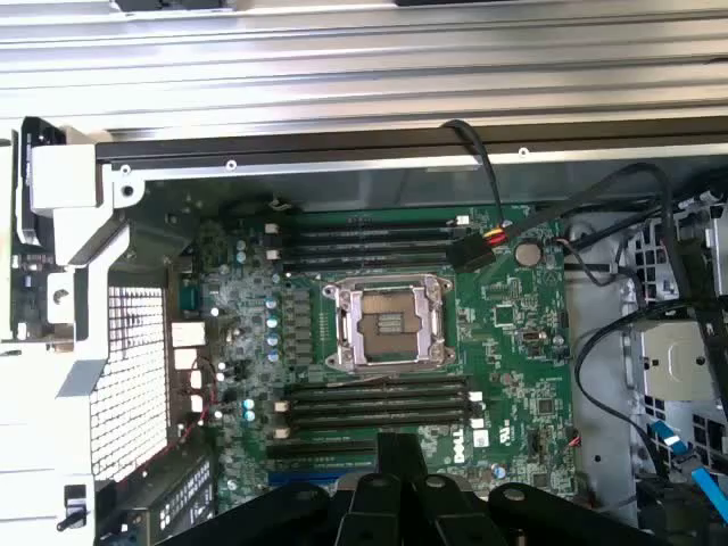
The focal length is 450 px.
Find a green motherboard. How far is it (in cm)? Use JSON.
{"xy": [347, 332], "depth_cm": 35.6}
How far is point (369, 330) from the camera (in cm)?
35.7
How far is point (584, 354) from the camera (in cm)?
31.4
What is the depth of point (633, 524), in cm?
34.8
